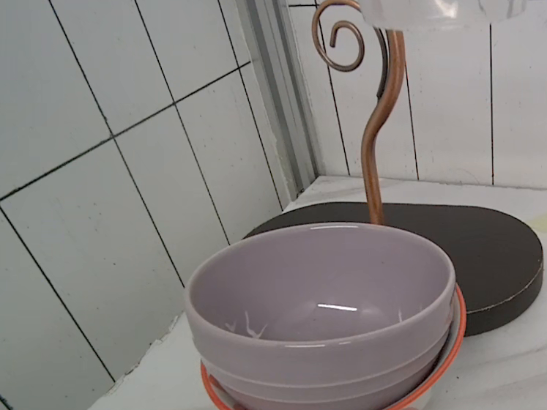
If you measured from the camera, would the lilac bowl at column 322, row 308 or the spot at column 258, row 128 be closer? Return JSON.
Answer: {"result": "lilac bowl at column 322, row 308"}
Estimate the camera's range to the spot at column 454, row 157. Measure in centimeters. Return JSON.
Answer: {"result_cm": 44.8}
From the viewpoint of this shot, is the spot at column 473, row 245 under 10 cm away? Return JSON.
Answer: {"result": false}
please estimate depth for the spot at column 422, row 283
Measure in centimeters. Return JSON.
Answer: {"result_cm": 22.3}
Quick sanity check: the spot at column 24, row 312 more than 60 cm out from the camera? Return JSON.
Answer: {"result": false}
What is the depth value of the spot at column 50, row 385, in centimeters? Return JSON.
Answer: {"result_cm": 35.4}
